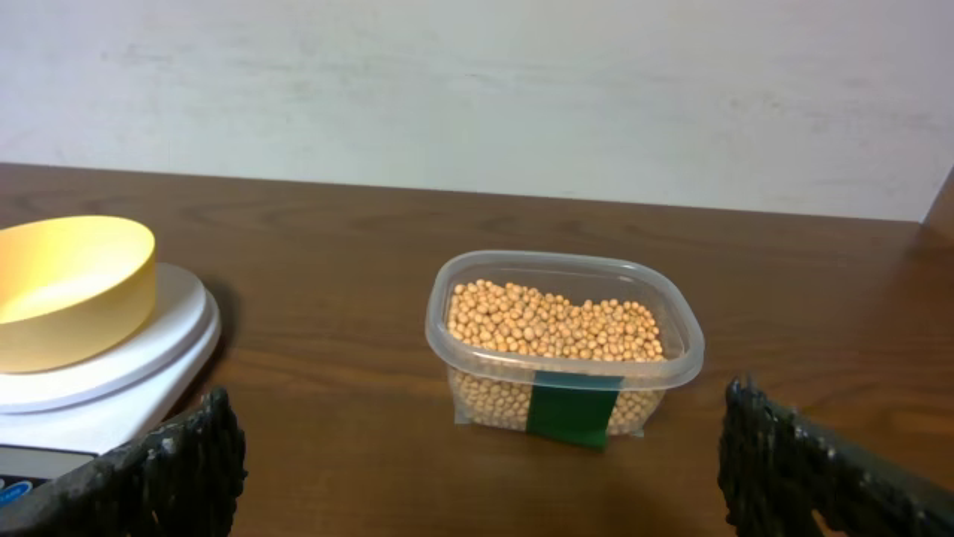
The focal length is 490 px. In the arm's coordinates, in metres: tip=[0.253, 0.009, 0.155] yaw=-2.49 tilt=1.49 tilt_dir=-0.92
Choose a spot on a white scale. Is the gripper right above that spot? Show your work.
White scale: at (143, 360)
Where the gripper would land: below the image
Offset right in the image ≈ -0.195 m
Offset up in the image ≈ 0.156 m
Image right, in the arm's axes = (cos(yaw), sin(yaw)) = (cos(-2.49), sin(-2.49)) = (-0.795, -0.606)
Image up, in the arm's axes = (-sin(yaw), cos(yaw)) = (0.606, -0.795)
Move = offset right × image right + offset up × image up = -0.195 × (-0.795, -0.606) + 0.156 × (0.606, -0.795) = (0.250, -0.006) m
Goal = tip + move = (0.253, 0.009) + (0.250, -0.006) = (0.503, 0.003) m
Length of the move = √(0.250² + (-0.006)²) = 0.250 m
Lined up (within 0.02 m)? 0.250 ≥ 0.02, so no
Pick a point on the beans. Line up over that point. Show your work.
Beans: at (556, 319)
Where the gripper would land: below the image
Offset right in the image ≈ 0.054 m
Offset up in the image ≈ 0.181 m
Image right, in the arm's axes = (cos(yaw), sin(yaw)) = (cos(-2.49), sin(-2.49)) = (-0.795, -0.606)
Image up, in the arm's axes = (-sin(yaw), cos(yaw)) = (0.606, -0.795)
Move = offset right × image right + offset up × image up = 0.054 × (-0.795, -0.606) + 0.181 × (0.606, -0.795) = (0.067, -0.177) m
Goal = tip + move = (0.253, 0.009) + (0.067, -0.177) = (0.320, -0.168) m
Length of the move = √(0.067² + (-0.177)²) = 0.189 m
Lined up to begin with (within 0.02 m)? 0.189 ≥ 0.02, so no
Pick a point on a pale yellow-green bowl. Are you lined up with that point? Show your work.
Pale yellow-green bowl: at (61, 287)
Where the gripper would land: below the image
Offset right in the image ≈ -0.279 m
Offset up in the image ≈ 0.209 m
Image right, in the arm's axes = (cos(yaw), sin(yaw)) = (cos(-2.49), sin(-2.49)) = (-0.795, -0.606)
Image up, in the arm's axes = (-sin(yaw), cos(yaw)) = (0.606, -0.795)
Move = offset right × image right + offset up × image up = -0.279 × (-0.795, -0.606) + 0.209 × (0.606, -0.795) = (0.348, 0.003) m
Goal = tip + move = (0.253, 0.009) + (0.348, 0.003) = (0.601, 0.012) m
Length of the move = √(0.348² + 0.003²) = 0.348 m
Lined up (within 0.02 m)? 0.348 ≥ 0.02, so no
